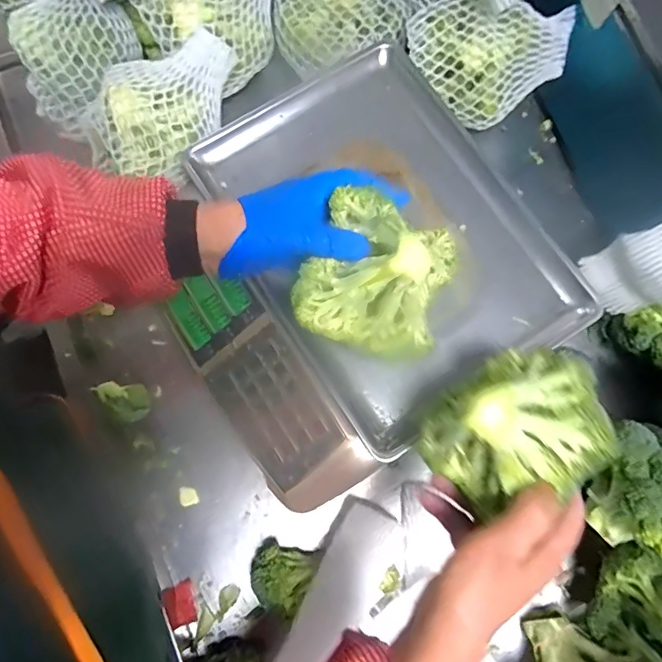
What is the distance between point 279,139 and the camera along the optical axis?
46.7cm

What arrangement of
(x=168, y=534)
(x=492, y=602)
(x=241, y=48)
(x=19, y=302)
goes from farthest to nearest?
(x=241, y=48) → (x=168, y=534) → (x=19, y=302) → (x=492, y=602)

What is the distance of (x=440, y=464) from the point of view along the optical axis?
0.33 metres

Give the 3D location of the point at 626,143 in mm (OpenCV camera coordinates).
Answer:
(337, -214, 550)

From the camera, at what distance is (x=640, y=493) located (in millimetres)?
390

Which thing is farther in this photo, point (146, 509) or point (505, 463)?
point (146, 509)

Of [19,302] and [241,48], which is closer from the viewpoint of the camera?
[19,302]

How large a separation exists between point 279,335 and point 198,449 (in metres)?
0.17

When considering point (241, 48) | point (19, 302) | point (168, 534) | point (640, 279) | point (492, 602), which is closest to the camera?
point (492, 602)

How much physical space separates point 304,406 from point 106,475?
218mm

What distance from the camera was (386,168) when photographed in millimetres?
465

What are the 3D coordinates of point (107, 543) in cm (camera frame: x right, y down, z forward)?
(-21.7, 20.7, 46.9)

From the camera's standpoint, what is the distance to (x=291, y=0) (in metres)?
0.53

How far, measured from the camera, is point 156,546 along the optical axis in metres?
0.48

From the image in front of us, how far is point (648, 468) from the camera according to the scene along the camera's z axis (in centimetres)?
39.9

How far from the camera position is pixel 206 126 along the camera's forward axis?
1.614ft

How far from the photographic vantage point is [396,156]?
0.46 metres

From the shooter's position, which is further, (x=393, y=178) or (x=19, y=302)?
(x=393, y=178)

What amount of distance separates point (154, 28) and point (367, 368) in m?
0.43

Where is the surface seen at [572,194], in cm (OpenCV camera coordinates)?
(29.4, -16.5, 58.7)

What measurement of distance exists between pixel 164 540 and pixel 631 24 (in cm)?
71.4

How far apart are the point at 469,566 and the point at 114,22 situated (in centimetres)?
59.0

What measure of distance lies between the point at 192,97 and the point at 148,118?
51 mm
